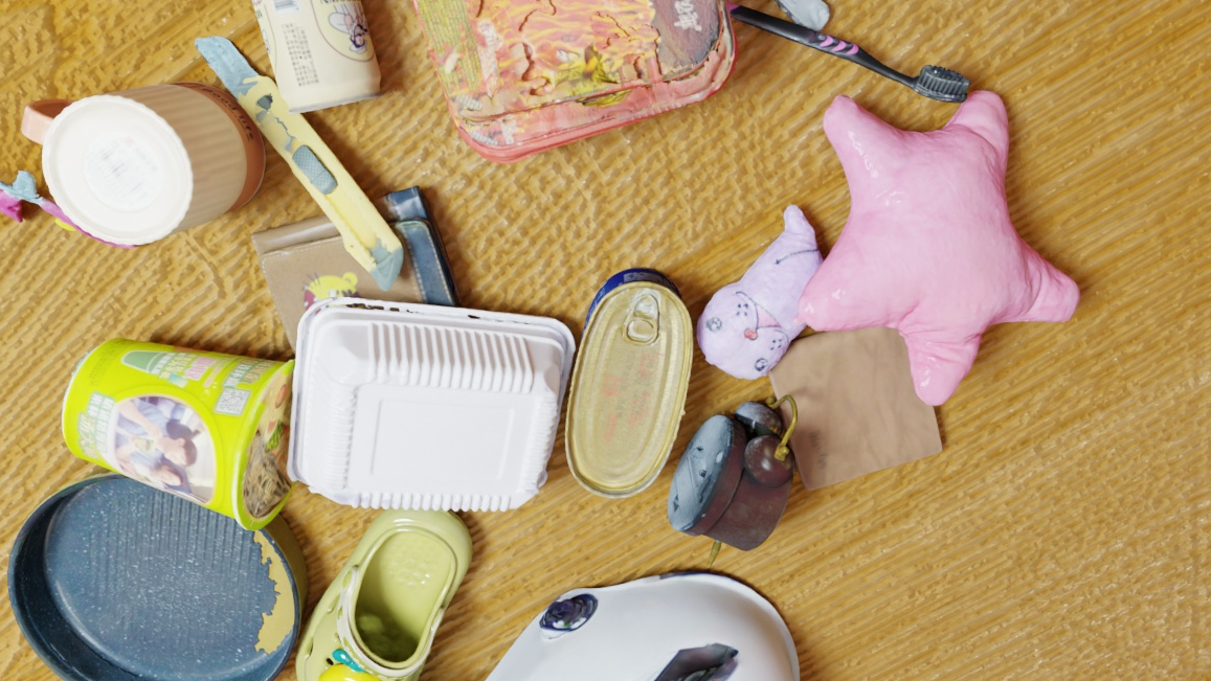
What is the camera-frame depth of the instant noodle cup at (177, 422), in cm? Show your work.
Edges: (61, 430), (289, 430)
Real size parallel to the image plane ~ 14.4 cm
Size in pixels = 289 - 61 = 228 px
Focal length ~ 960 px
Depth = focal length * real size / size in pixels = 960 * 14.4 / 228 = 60.6 cm
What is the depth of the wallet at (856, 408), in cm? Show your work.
Edges: (818, 332), (863, 475)
Real size parallel to the image plane ~ 10.2 cm
Size in pixels = sqrt((863 - 818)**2 + (475 - 332)**2) = 150 px
Depth = focal length * real size / size in pixels = 960 * 10.2 / 150 = 65.3 cm
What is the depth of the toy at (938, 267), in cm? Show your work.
Edges: (944, 125), (942, 404)
Real size parallel to the image plane ~ 16.9 cm
Size in pixels = sqrt((944 - 942)**2 + (404 - 125)**2) = 279 px
Depth = focal length * real size / size in pixels = 960 * 16.9 / 279 = 58.2 cm
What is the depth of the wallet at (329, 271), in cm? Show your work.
Edges: (269, 291), (440, 241)
Real size parallel to the image plane ~ 11.4 cm
Size in pixels = sqrt((440 - 269)**2 + (291 - 241)**2) = 178 px
Depth = focal length * real size / size in pixels = 960 * 11.4 / 178 = 61.5 cm
